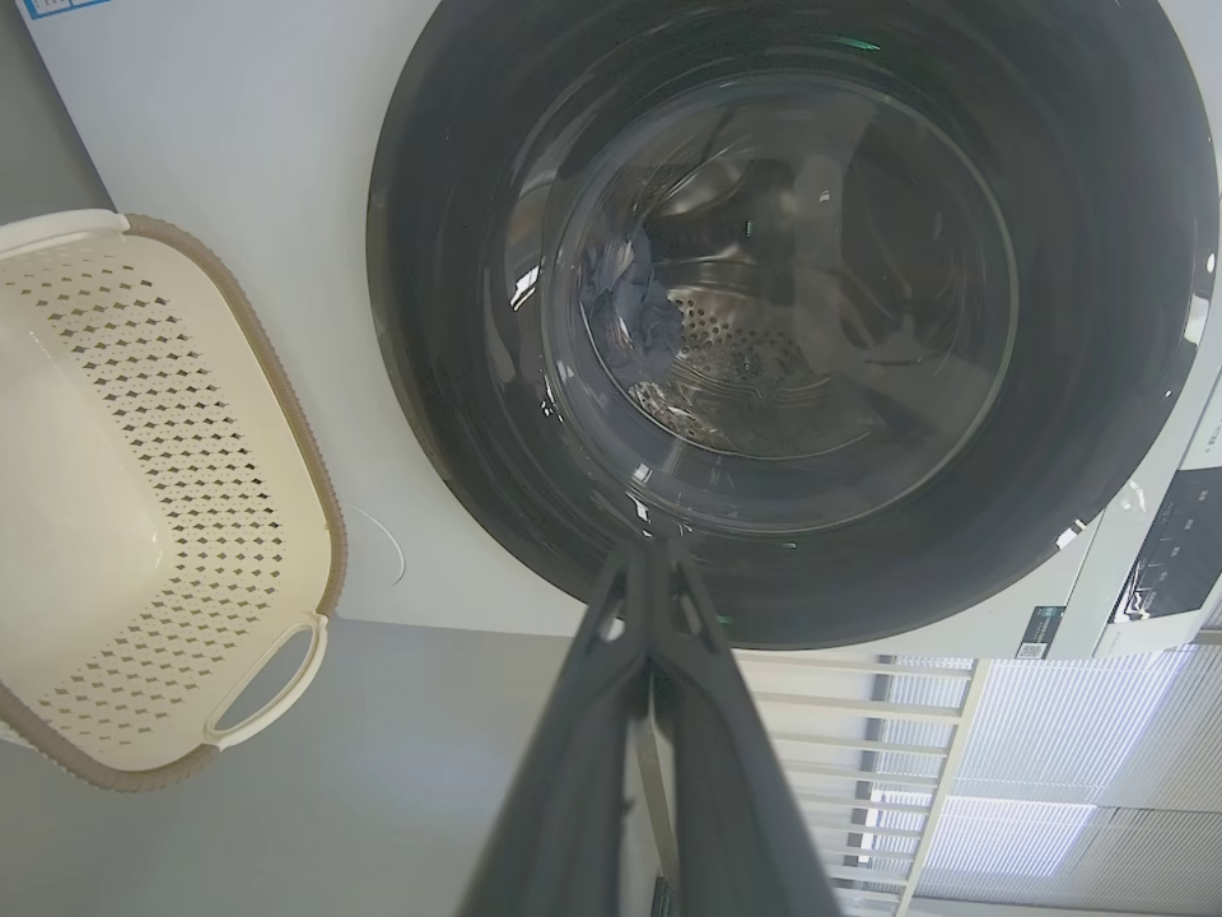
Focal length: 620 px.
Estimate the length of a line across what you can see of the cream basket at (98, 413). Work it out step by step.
Actual span ≈ 28.3 cm
Opposite edges: (98, 212), (98, 785)
Span in pixels = 785 - 212 = 573 px
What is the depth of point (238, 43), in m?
0.331
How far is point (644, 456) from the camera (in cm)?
47.2
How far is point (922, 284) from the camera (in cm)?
37.9
